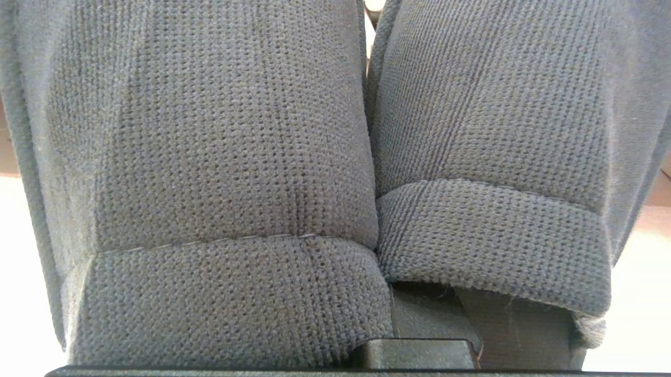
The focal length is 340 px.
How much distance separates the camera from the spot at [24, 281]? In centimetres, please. 76
